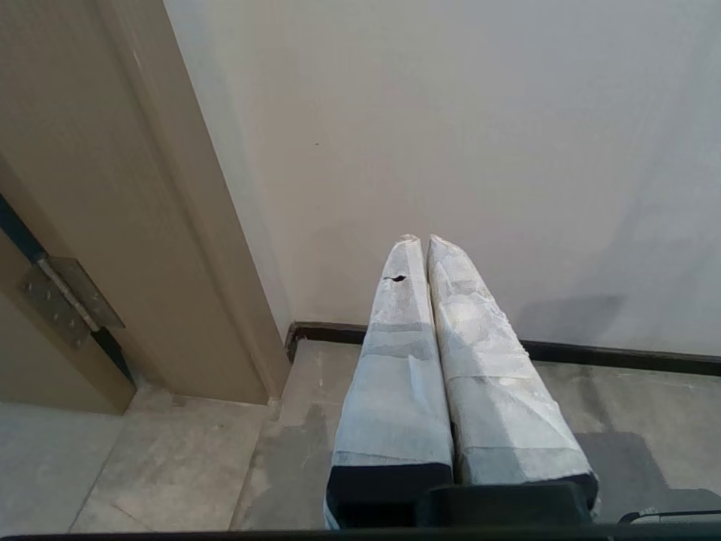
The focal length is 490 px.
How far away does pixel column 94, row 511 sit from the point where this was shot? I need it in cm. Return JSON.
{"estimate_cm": 79.6}
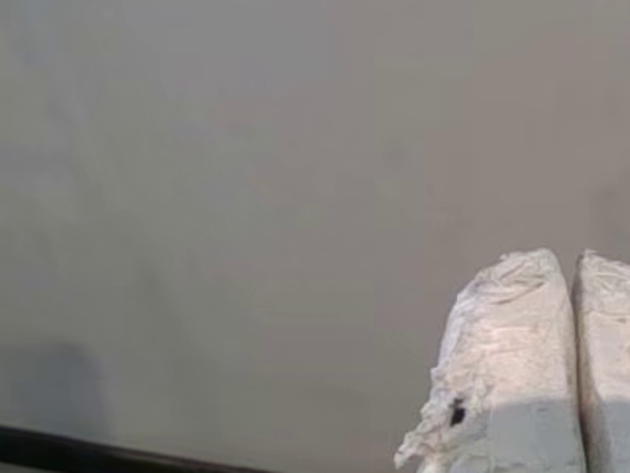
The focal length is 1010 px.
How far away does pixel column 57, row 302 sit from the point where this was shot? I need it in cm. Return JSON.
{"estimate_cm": 77.8}
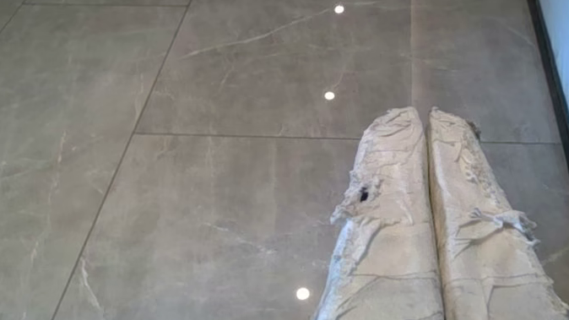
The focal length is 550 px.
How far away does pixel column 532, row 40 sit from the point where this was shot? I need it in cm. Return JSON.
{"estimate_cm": 118.2}
